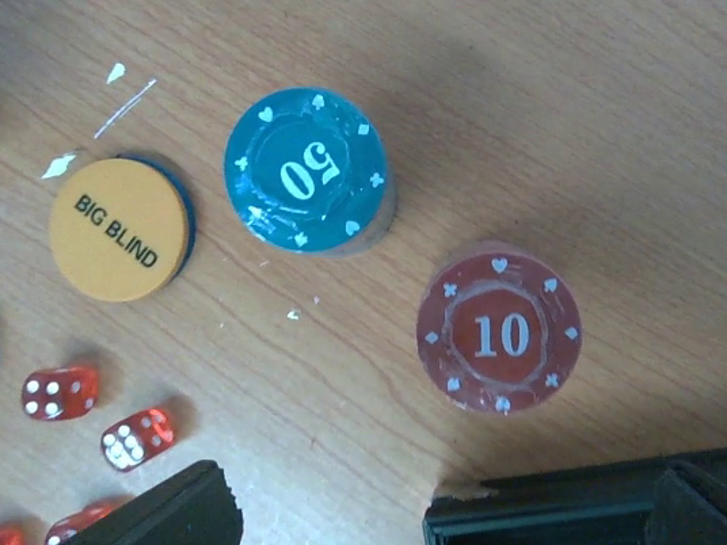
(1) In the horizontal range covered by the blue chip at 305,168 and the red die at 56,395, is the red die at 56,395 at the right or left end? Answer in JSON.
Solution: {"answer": "left"}
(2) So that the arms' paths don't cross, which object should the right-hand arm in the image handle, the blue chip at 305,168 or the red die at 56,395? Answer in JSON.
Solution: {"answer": "the blue chip"}
